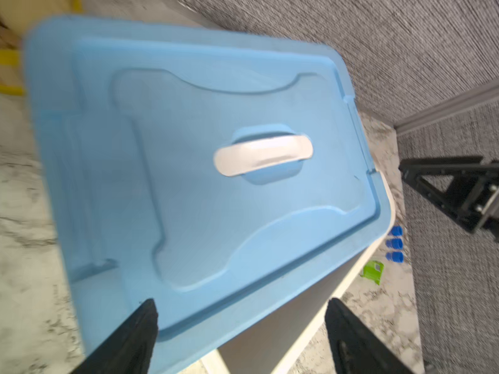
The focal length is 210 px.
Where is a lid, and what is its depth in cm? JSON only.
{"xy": [215, 183], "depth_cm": 17.2}
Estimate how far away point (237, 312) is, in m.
0.16
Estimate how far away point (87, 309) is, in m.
0.12
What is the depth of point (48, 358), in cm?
23.4
